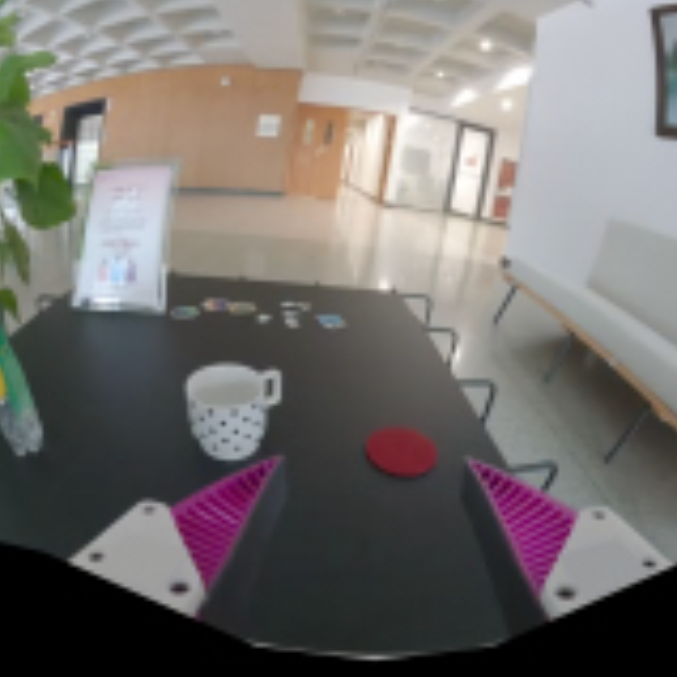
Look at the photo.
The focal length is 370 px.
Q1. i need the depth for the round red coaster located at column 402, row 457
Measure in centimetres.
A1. ~43.3 cm

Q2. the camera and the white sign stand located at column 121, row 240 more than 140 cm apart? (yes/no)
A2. no

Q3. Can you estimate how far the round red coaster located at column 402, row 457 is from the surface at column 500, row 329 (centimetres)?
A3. ~177.6 cm

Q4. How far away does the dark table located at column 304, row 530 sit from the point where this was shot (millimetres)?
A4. ~328 mm

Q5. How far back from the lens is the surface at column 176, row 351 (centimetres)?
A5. ~60.4 cm

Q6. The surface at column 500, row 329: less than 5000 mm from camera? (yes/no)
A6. yes

